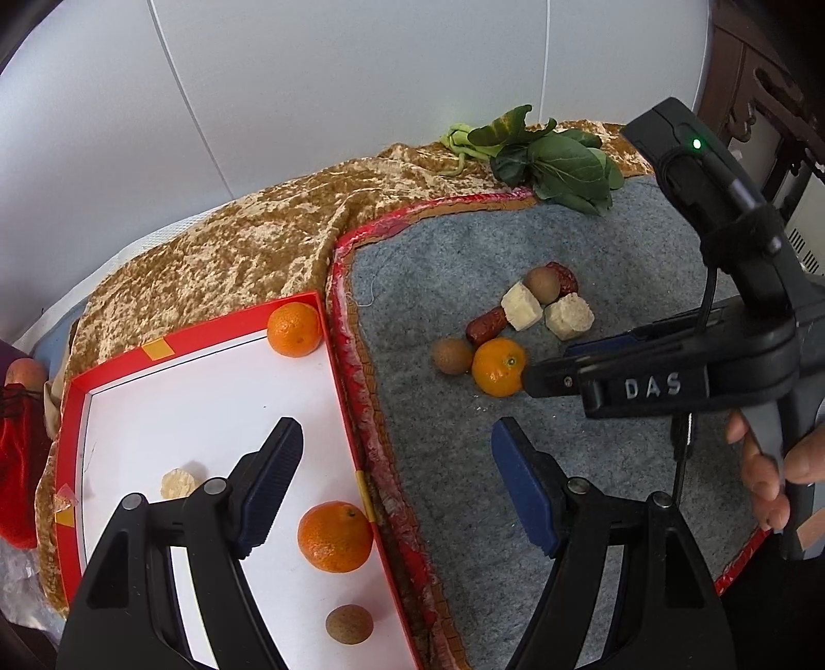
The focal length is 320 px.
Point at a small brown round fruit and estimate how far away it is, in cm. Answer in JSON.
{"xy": [451, 352], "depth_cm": 17.9}
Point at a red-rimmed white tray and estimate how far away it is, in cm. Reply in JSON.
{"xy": [196, 399], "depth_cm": 18.6}
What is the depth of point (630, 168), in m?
0.27
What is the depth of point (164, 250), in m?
0.26
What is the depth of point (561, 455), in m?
0.15
